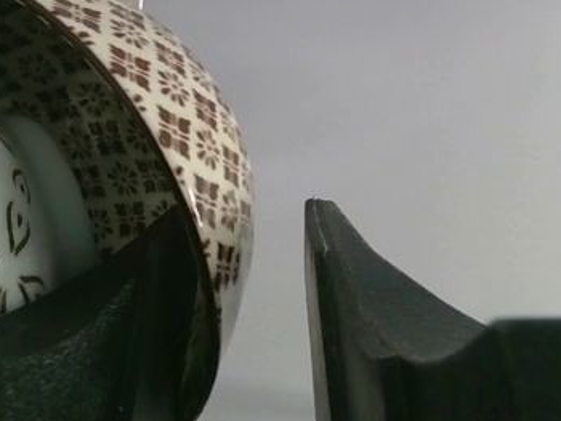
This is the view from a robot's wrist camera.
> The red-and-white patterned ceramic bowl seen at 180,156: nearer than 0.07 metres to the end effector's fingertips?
Yes
